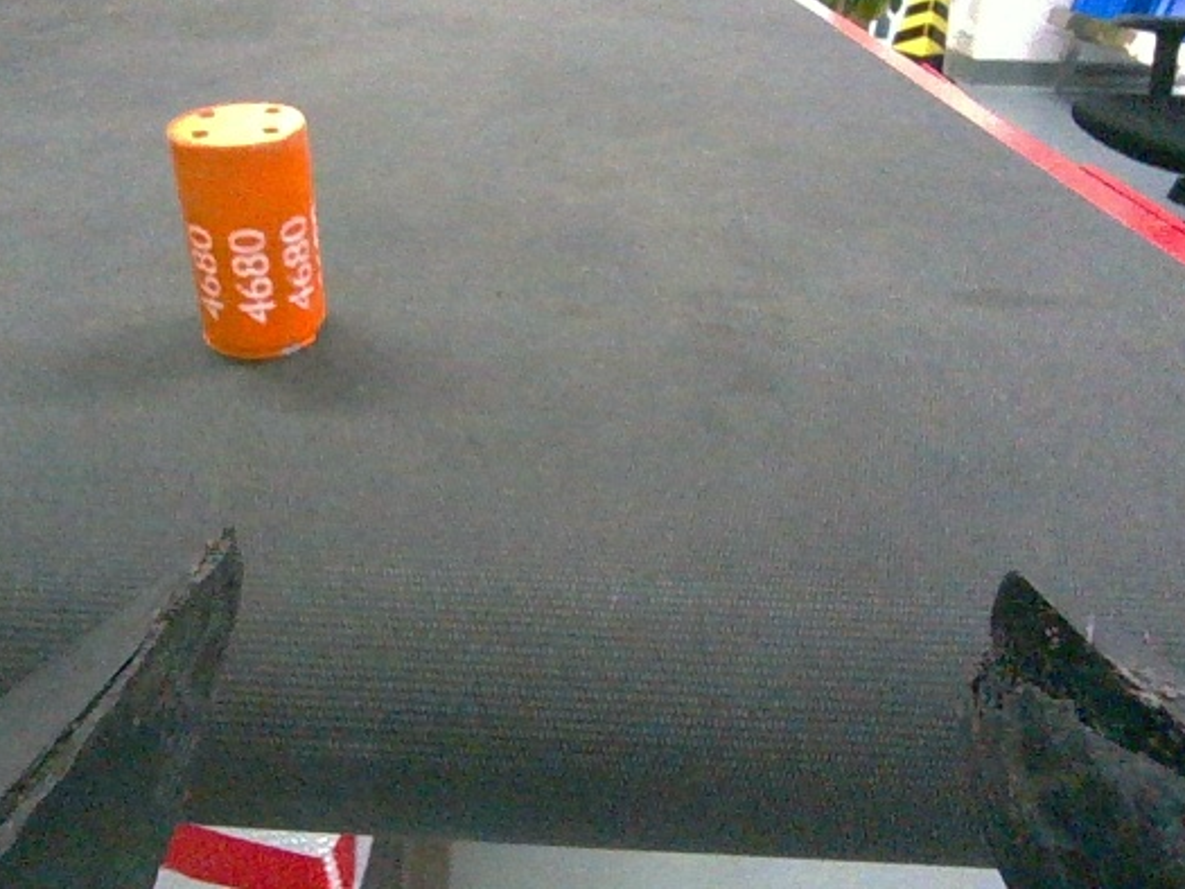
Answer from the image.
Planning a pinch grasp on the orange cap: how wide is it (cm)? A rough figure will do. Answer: About 4 centimeters
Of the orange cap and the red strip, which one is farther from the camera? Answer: The red strip
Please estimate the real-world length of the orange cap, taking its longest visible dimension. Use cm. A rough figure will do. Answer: About 9 centimeters
